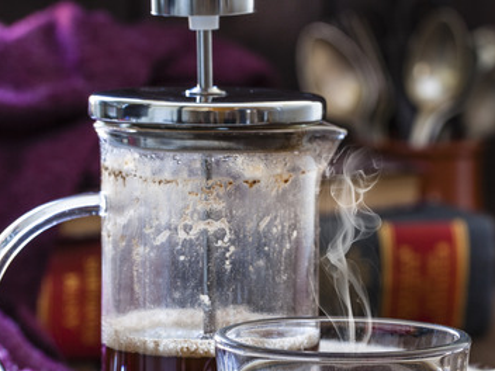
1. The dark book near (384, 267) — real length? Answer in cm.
23.8 centimeters
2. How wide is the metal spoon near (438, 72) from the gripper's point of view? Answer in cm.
3.8 centimeters
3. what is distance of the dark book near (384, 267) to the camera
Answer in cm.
110.8 centimeters
